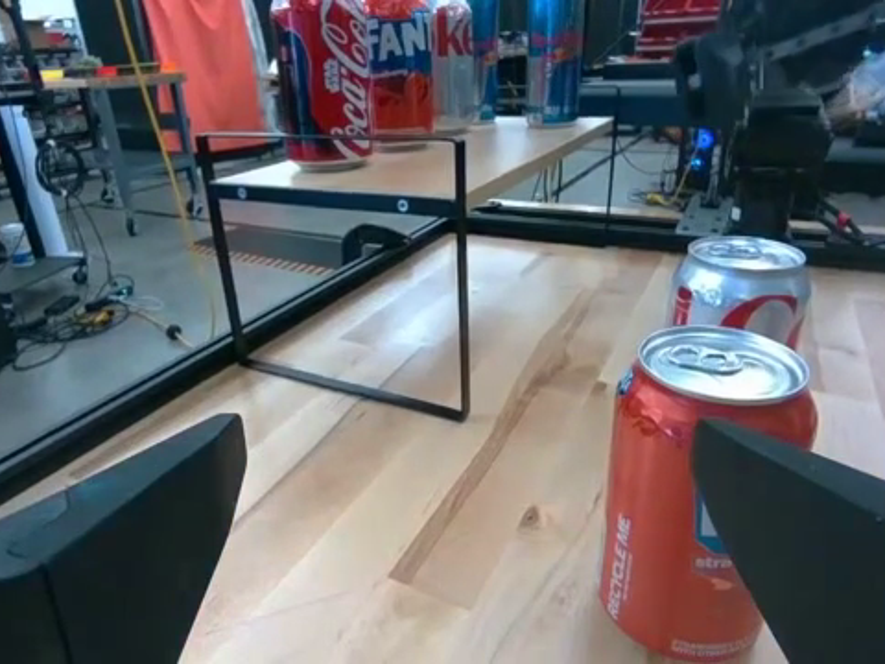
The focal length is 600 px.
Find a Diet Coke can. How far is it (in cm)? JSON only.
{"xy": [740, 277], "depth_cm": 28.5}
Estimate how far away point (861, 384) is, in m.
0.411
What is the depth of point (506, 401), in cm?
42.1
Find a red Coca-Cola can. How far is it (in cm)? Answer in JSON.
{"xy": [323, 47], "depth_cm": 39.4}
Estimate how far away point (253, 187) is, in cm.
40.8
